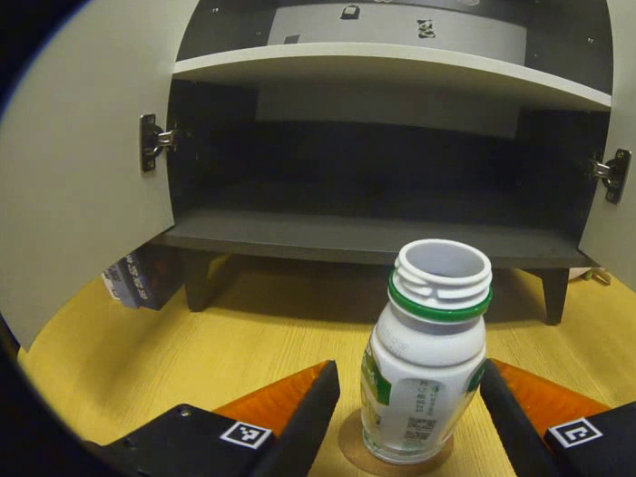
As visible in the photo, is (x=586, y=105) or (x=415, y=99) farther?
(x=415, y=99)

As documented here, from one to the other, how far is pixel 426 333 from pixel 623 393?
328mm

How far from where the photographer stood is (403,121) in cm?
40.9

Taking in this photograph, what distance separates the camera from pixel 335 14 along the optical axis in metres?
0.385

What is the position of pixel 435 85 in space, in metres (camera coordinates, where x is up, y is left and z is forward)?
(0.216, -0.130, 0.290)

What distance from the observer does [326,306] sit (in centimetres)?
36.9

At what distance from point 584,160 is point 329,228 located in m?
0.292

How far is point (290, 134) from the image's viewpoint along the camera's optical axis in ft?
1.497

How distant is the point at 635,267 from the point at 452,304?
8.62 inches

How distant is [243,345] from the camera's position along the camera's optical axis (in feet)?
1.026

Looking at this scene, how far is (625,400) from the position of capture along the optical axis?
0.126 meters

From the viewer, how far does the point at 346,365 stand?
0.915 ft

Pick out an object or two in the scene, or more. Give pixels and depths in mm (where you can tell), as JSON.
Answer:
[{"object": "open cabinet", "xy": [377, 236], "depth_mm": 266}, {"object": "round coaster", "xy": [397, 471]}, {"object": "small dark box", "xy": [137, 279]}, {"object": "white uncapped bottle", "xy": [425, 361], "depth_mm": 86}]

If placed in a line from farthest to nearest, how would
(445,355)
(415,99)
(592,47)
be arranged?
1. (415,99)
2. (592,47)
3. (445,355)

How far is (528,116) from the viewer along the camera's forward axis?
0.330m

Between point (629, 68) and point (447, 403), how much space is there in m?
0.349

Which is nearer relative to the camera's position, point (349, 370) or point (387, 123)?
point (349, 370)

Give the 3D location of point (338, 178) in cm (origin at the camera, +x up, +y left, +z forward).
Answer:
(10.8, -3.0, 45.1)
